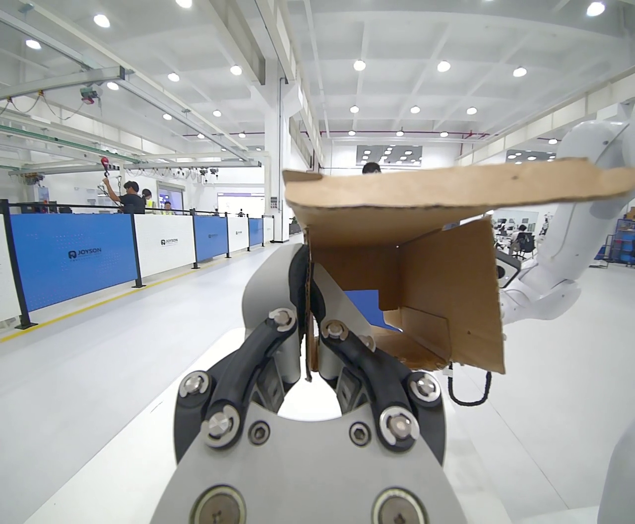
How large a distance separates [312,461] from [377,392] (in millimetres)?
26

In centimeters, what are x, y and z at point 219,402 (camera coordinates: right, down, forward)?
(-2.5, 3.7, 6.5)

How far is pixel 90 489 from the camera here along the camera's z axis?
0.28 m

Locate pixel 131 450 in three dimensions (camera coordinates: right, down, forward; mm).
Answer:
(-280, 286, 348)

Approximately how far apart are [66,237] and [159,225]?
1.31 metres

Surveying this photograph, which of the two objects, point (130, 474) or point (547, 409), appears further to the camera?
point (547, 409)

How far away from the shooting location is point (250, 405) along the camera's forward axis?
6.6cm

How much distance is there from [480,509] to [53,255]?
331.6 cm

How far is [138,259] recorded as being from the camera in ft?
10.34

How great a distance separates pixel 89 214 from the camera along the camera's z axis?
2496 millimetres

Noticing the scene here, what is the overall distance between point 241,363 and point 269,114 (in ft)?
18.83

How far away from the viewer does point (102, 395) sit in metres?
1.27

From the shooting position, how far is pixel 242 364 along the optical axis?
0.246ft

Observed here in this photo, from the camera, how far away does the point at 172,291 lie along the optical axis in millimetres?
3095

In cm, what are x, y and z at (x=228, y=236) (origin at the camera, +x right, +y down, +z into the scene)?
(-182.2, -71.3, 538.5)

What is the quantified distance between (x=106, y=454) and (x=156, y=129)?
7.46 m

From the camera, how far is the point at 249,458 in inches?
2.16

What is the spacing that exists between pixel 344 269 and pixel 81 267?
3.33 metres

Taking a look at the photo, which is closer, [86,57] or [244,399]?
[244,399]

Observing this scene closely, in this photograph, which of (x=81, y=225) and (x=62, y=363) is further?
(x=81, y=225)

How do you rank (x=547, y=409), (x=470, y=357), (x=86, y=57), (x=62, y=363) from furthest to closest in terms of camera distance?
(x=86, y=57) > (x=62, y=363) > (x=547, y=409) > (x=470, y=357)

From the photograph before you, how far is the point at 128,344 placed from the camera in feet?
5.90

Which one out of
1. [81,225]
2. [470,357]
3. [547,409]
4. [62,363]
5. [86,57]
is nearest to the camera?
[470,357]
